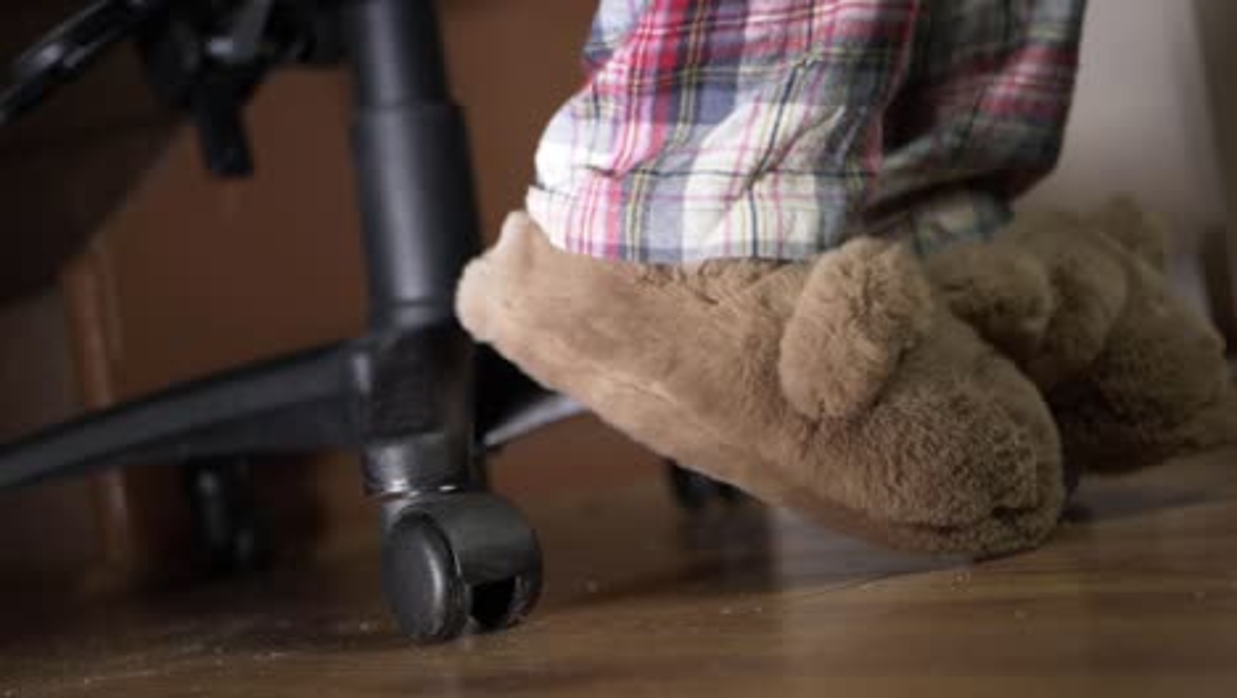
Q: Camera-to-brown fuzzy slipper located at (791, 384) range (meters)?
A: Around 1.060 meters.
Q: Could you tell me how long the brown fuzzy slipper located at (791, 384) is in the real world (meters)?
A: Around 0.246 meters.
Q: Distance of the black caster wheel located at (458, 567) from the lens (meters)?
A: Around 1.067 meters.
